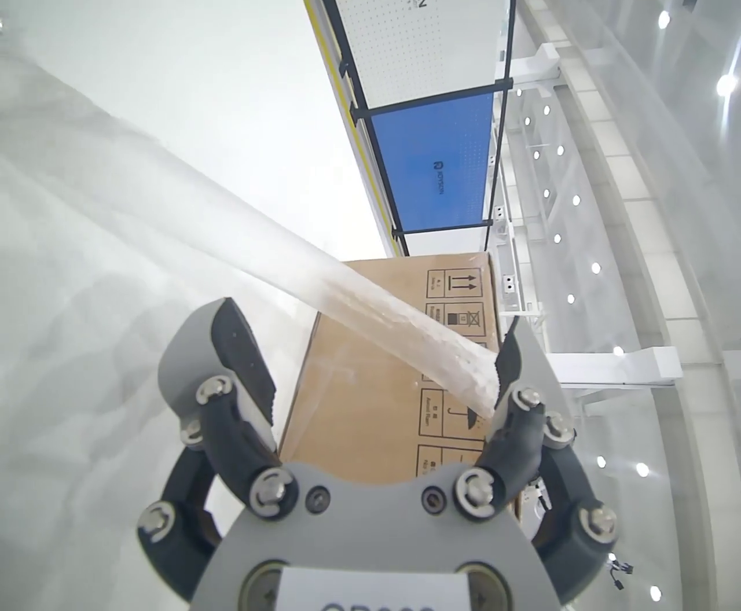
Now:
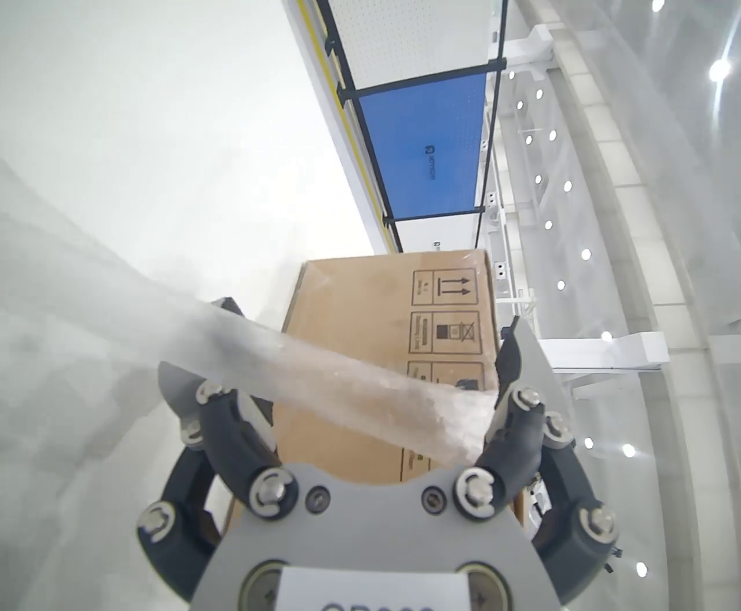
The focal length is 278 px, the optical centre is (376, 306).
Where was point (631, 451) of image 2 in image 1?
[645, 470]
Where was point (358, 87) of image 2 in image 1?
[370, 106]
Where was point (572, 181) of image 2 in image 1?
[581, 196]
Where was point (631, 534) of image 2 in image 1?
[644, 554]
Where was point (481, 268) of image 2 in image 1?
[485, 267]
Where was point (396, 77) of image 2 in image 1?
[406, 97]
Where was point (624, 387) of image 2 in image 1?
[637, 403]
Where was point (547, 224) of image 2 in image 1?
[556, 238]
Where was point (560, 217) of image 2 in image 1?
[569, 231]
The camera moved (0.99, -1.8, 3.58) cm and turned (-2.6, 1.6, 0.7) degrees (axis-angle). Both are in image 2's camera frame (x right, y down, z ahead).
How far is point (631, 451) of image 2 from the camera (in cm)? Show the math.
Match in image 1: (645, 470)
Lens distortion: too large to triangulate
Estimated depth: about 469.4 cm
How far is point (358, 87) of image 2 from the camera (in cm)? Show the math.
Match in image 1: (370, 106)
Lens distortion: too large to triangulate
Estimated depth: about 197.5 cm
